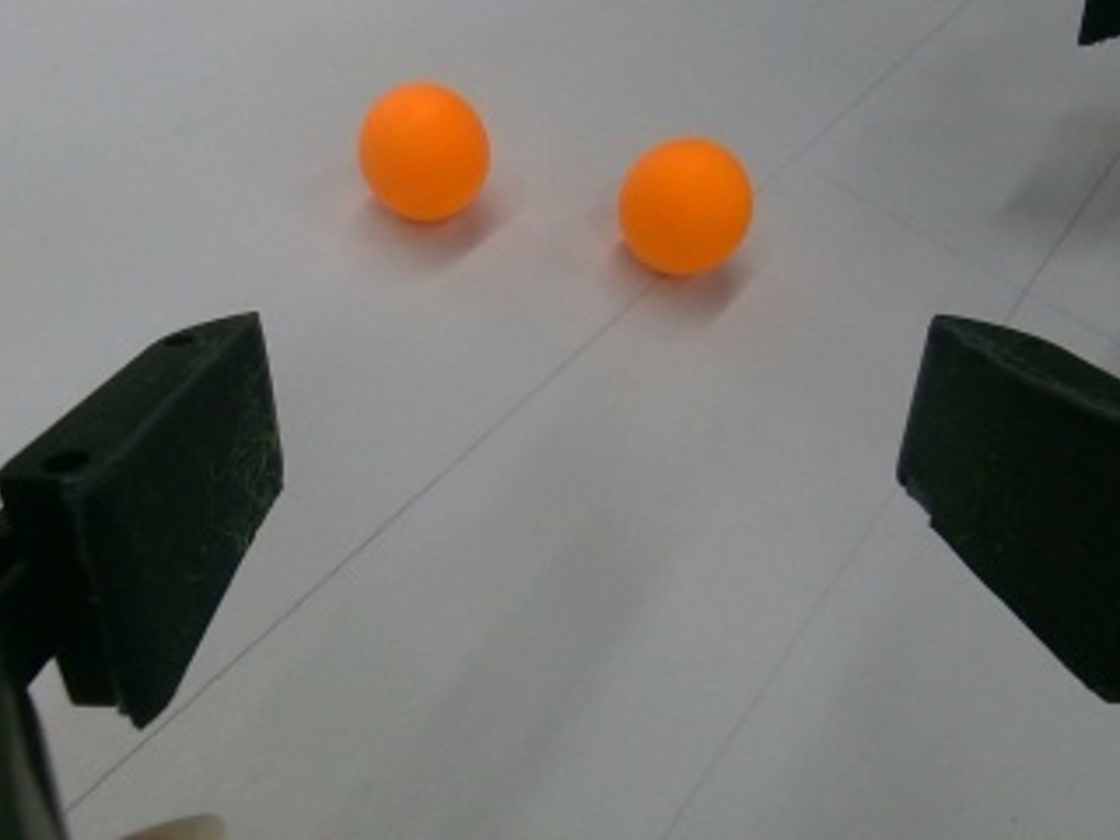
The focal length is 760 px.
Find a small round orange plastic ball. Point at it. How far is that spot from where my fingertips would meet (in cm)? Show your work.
Where the fingertips would meet: pixel (575, 387), depth ≈ 10.8 cm
Small round orange plastic ball: pixel (425, 145), depth ≈ 21.6 cm
Ahead = object depth - fingertip depth = 21.6 - 10.8 = 10.8 cm
Right of the fingertips ≈ -3.8 cm
Down from the fingertips ≈ -7.4 cm
Total distance = √(ahead² + right² + down²) = √(10.8² + (-3.8)² + (-7.4)²) = 13.6 cm
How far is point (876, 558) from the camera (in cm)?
19.5
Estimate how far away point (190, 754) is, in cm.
15.3
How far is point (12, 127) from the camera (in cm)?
25.1
